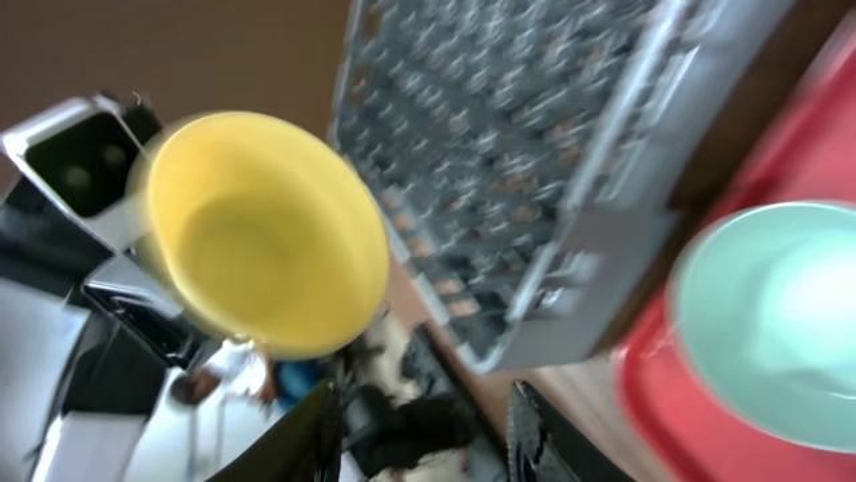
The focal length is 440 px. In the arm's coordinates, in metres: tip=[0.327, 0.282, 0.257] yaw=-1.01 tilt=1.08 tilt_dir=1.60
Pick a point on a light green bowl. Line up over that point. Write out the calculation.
Light green bowl: pixel (763, 293)
Where the gripper would land: (843, 315)
Gap right in the image: about -0.035 m
Gap up in the image: about 0.009 m
Image right, in the arm's axes = (cos(yaw), sin(yaw)) = (cos(-1.01), sin(-1.01)) = (0.532, -0.847)
Image up, in the arm's axes = (-sin(yaw), cos(yaw)) = (0.847, 0.532)
Move = gap right * image right + gap up * image up = -0.035 * (0.532, -0.847) + 0.009 * (0.847, 0.532) = (-0.011, 0.034) m
Goal = tip + move = (0.327, 0.282) + (-0.011, 0.034) = (0.316, 0.316) m
Distance to move = sqrt((-0.011)^2 + 0.034^2) = 0.036 m
Lined up already (within 0.02 m)? 0.036 >= 0.02, so no
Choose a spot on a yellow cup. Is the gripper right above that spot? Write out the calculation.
Yellow cup: pixel (269, 236)
Where the gripper would land: (843, 315)
Gap right in the image: about -0.096 m
Gap up in the image: about 0.039 m
Image right, in the arm's axes = (cos(yaw), sin(yaw)) = (cos(-1.01), sin(-1.01)) = (0.532, -0.847)
Image up, in the arm's axes = (-sin(yaw), cos(yaw)) = (0.847, 0.532)
Move = gap right * image right + gap up * image up = -0.096 * (0.532, -0.847) + 0.039 * (0.847, 0.532) = (-0.018, 0.102) m
Goal = tip + move = (0.327, 0.282) + (-0.018, 0.102) = (0.309, 0.384) m
Distance to move = sqrt((-0.018)^2 + 0.102^2) = 0.104 m
Lined up (within 0.02 m)? 0.104 >= 0.02, so no
